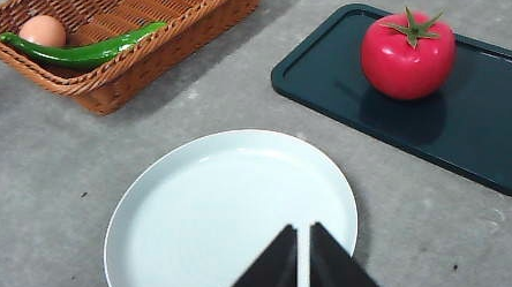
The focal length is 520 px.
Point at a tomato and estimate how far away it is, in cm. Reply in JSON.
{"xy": [407, 53], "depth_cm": 43.4}
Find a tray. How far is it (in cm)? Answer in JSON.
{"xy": [499, 119], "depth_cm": 45.2}
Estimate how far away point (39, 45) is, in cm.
50.7
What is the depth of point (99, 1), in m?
0.61
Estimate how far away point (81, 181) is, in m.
0.45
